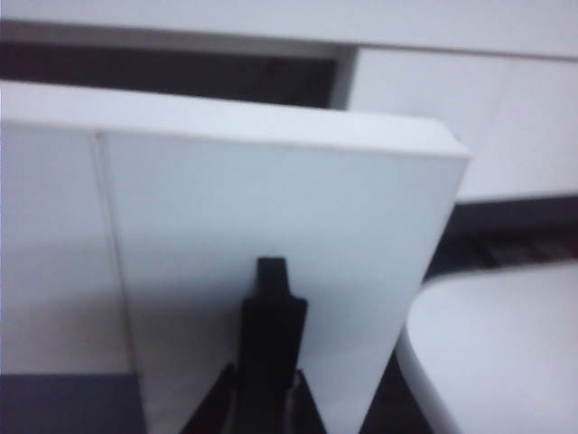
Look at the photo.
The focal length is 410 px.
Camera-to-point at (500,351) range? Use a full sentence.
The distance between the lens and the point at (500,351) is 176 millimetres.
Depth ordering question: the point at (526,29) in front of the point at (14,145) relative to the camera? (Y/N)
N
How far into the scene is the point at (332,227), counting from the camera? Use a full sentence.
The depth at the point at (332,227) is 88 millimetres.
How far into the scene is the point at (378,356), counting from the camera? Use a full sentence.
In this image, the depth of the point at (378,356) is roughly 120 millimetres.
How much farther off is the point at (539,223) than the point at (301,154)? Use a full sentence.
From the camera, the point at (539,223) is more distant than the point at (301,154) by 202 millimetres.
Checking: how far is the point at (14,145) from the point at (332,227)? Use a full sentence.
A straight line from the point at (14,145) to the point at (332,227) would be 59 millimetres long.
